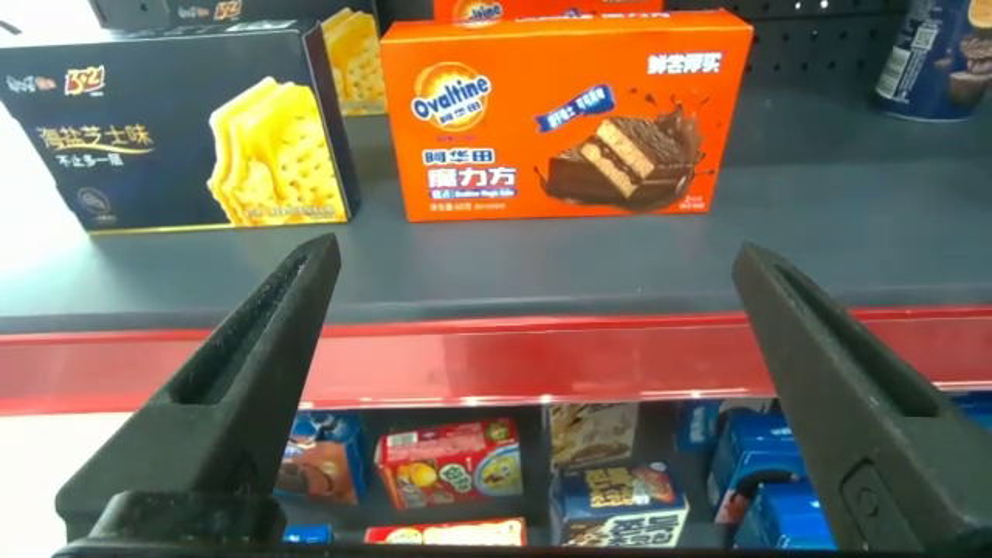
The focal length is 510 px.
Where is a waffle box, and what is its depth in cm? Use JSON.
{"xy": [569, 126], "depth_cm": 25.1}
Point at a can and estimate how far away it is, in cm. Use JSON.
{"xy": [935, 79], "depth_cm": 36.8}
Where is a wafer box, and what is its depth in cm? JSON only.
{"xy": [349, 33], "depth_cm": 37.7}
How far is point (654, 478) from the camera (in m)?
0.442
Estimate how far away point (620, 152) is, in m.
0.260
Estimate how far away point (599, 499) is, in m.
0.427
